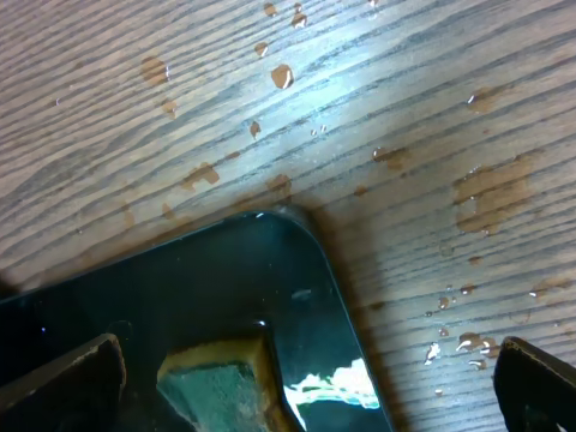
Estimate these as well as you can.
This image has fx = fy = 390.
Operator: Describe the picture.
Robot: A green and yellow sponge sits in a dark, shiny tray on a wood-grain surface spotted with drops of liquid, with black gripper tips at the edges.
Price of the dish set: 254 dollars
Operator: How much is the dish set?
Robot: The dish set costs 254 dollars.
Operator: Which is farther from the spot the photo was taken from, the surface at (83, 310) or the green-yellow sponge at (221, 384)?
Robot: surface at (83, 310)
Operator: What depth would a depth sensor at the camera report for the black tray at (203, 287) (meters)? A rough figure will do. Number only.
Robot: 0.21
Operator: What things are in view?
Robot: dark tray, sponge, wooden surface, liquid drops, gripper tips
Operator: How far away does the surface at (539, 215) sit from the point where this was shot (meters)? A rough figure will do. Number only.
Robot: 0.17
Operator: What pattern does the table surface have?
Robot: streaky wood grain
